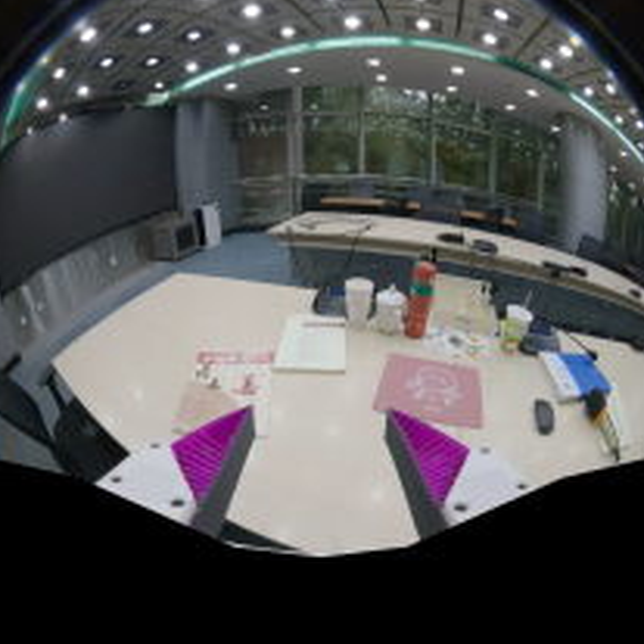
Prompt: What is the depth value of pixel <384, 455> in metres?
Response: 0.462 m.

Prompt: Do you have the pale table in sight?
Response: Yes.

Prompt: From pixel <300, 396>, how far is pixel <452, 253> in metres?
Response: 1.559 m.

Prompt: Tell me how far into the scene the green cup sits, measured from the camera. Measure in metres. (Use missing if it's out of view.)
Response: 0.654 m.

